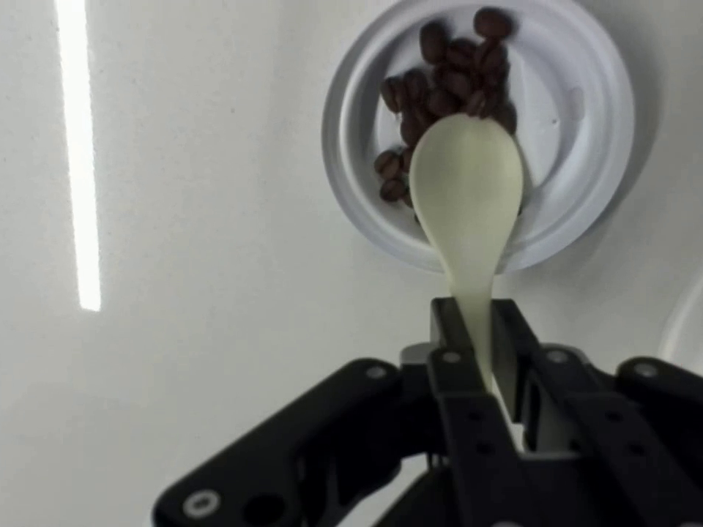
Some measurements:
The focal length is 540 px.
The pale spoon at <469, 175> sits 18.1 cm from the camera.
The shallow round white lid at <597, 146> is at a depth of 17.5 cm.
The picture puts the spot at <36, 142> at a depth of 20.6 cm.
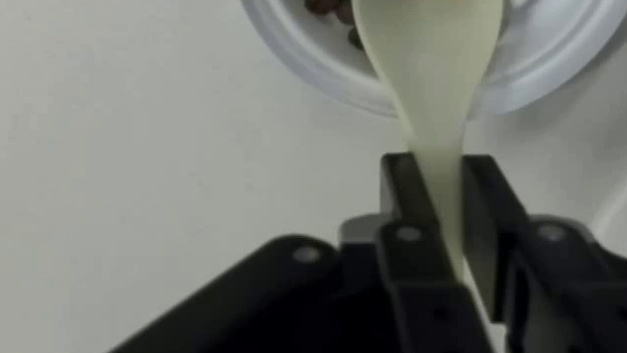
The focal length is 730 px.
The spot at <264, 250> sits 12.3 cm from the camera.
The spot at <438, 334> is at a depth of 9.5 cm.
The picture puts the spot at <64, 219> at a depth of 27.4 cm.
